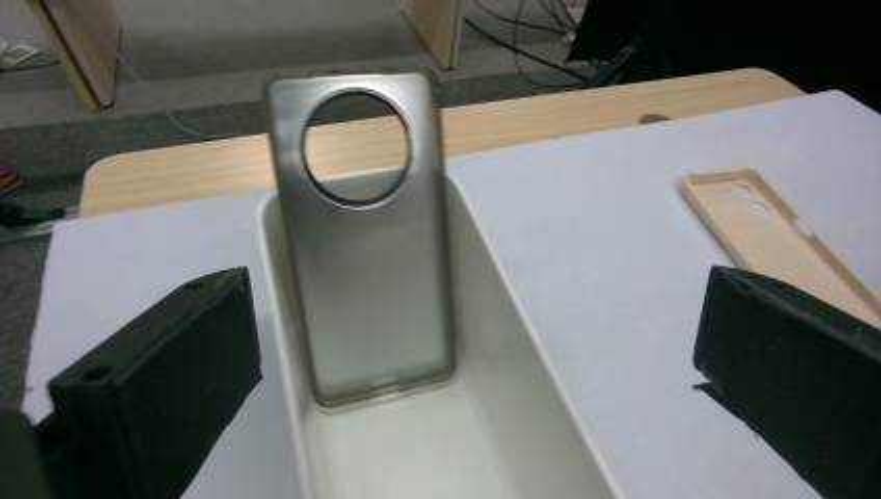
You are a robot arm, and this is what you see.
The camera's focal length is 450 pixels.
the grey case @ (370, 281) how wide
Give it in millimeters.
Approximately 79 mm
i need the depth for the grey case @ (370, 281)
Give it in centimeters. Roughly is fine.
Approximately 23 cm
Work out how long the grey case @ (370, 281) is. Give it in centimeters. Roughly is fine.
Approximately 17 cm
